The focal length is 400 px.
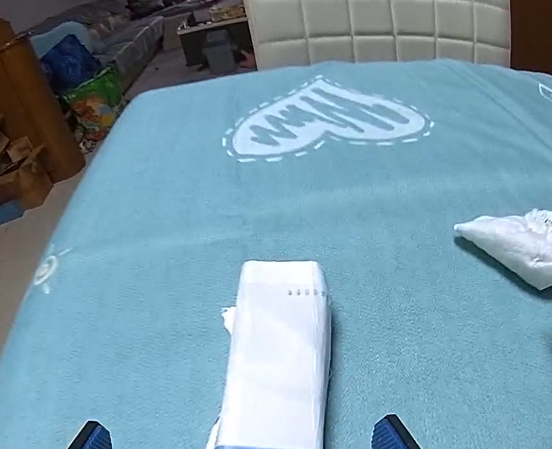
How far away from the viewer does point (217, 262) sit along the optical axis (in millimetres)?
201

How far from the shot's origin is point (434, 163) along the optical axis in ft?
0.825

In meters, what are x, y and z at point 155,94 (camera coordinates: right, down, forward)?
(-0.137, -0.160, 0.438)

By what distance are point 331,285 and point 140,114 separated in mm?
307

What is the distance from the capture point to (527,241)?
160 millimetres

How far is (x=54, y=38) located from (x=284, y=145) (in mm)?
2581

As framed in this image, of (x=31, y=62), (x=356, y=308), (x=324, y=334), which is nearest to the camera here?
(x=324, y=334)

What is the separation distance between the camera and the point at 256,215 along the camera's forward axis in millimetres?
227

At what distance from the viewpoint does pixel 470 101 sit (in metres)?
0.330

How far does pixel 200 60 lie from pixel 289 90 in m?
2.939

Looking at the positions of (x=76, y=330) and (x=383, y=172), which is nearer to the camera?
(x=76, y=330)

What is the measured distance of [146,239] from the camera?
8.87 inches

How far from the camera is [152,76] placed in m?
3.147

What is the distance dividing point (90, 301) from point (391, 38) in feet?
1.708

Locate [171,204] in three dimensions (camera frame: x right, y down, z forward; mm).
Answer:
(-67, -14, 249)

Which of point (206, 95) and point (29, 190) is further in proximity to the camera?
point (29, 190)

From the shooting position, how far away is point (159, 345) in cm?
16.6

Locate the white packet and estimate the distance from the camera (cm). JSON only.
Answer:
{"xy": [277, 375], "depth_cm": 11.9}

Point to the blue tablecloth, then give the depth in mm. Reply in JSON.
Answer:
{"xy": [467, 189], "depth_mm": 228}
